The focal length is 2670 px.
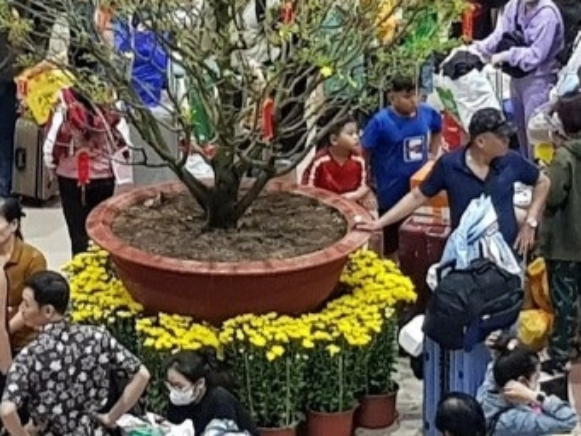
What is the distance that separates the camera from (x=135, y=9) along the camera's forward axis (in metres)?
12.5

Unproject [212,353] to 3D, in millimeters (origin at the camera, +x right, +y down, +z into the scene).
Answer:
(-356, 614, 12127)

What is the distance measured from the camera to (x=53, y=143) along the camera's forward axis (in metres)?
13.9

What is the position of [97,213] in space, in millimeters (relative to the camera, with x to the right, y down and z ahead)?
(-934, -21, 12962)

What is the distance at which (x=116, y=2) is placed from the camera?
497 inches

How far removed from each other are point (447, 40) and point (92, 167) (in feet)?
6.79

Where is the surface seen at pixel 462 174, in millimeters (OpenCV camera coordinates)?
(810, -204, 12594)

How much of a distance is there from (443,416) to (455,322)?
2.88 metres

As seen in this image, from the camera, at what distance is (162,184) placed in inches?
533

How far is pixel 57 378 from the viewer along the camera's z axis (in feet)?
33.5

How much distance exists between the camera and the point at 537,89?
1501 centimetres

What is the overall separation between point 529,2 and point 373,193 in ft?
6.10

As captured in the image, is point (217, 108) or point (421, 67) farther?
point (421, 67)

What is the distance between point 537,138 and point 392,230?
1150 millimetres

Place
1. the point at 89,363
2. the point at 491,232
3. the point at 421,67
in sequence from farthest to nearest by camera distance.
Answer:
the point at 421,67
the point at 491,232
the point at 89,363

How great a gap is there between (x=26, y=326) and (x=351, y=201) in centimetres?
247

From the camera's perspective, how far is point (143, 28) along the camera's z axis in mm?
12805

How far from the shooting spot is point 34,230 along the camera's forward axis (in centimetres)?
1540

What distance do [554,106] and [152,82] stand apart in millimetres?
2040

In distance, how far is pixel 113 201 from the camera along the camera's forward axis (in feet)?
43.2

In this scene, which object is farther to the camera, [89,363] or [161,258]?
[161,258]

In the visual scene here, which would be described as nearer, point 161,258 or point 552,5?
point 161,258

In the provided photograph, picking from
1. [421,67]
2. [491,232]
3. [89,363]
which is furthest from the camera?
[421,67]
